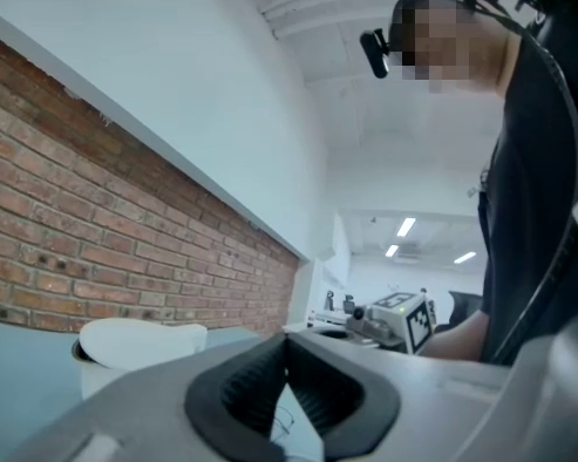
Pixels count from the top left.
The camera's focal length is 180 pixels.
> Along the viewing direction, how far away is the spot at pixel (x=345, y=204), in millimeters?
2052
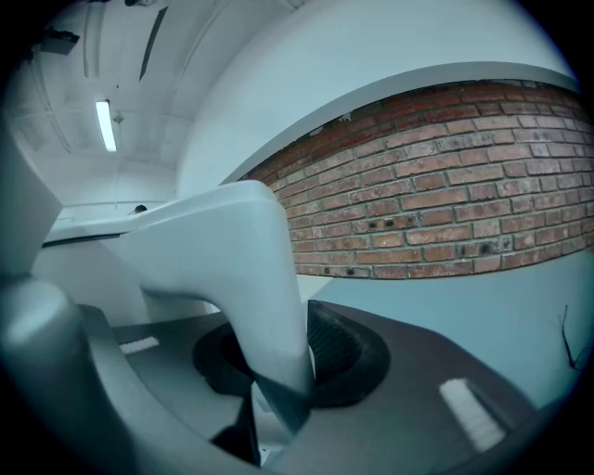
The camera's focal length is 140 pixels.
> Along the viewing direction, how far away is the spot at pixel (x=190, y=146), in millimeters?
1672
